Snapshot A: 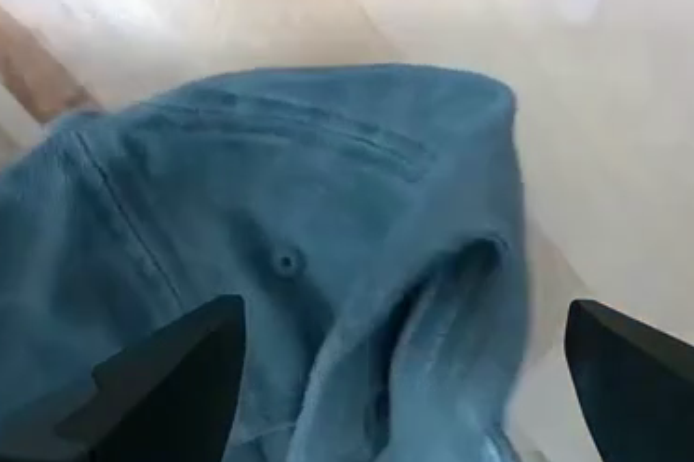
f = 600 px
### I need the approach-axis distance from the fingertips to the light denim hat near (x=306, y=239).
6.1 centimeters.

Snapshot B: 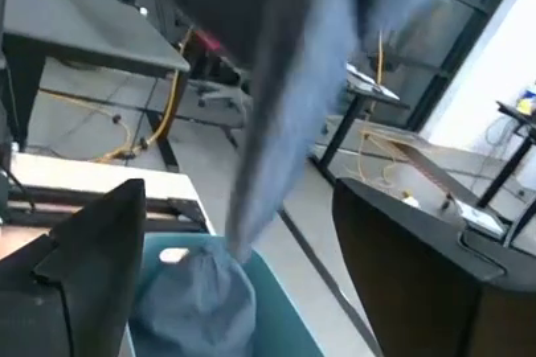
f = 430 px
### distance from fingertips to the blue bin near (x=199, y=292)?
39.6 centimeters.

